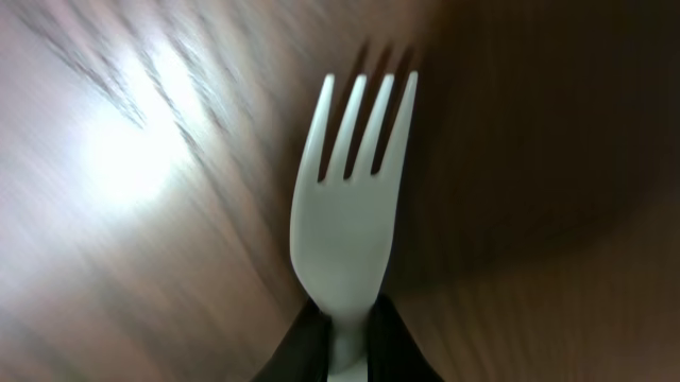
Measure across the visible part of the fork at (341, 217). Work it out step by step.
True span ≈ 2.5 cm
Edges: (292, 210), (393, 226)
Apparent span = sqrt((393 - 292)^2 + (226 - 210)^2) = 102 px
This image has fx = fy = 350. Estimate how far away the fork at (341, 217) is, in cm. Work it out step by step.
Distance from the camera = focal length * true span / apparent span = 350 * 2.5 / 102 = 8.6 cm
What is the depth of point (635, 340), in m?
0.128
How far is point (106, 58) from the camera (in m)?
0.066
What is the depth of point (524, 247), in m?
0.099
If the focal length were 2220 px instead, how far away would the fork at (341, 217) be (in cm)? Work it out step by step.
Distance from the camera = focal length * true span / apparent span = 2220 * 2.5 / 102 = 54.4 cm
